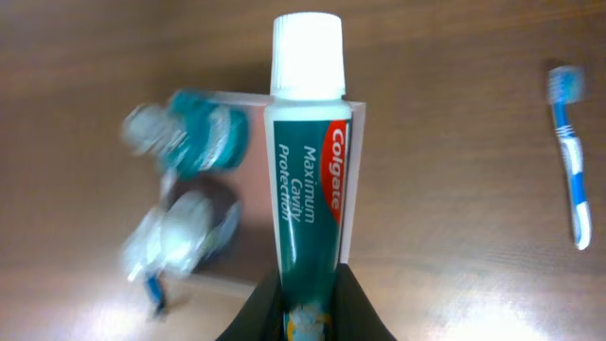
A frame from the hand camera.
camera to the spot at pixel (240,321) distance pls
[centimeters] Around 6.2 centimeters
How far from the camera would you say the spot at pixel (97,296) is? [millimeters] Around 457 millimeters
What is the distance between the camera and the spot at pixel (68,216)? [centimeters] Around 46.1 centimeters
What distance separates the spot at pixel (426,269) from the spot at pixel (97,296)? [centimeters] Around 47.0 centimeters
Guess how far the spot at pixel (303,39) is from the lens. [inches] Around 2.8 inches
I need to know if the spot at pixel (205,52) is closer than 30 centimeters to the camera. No
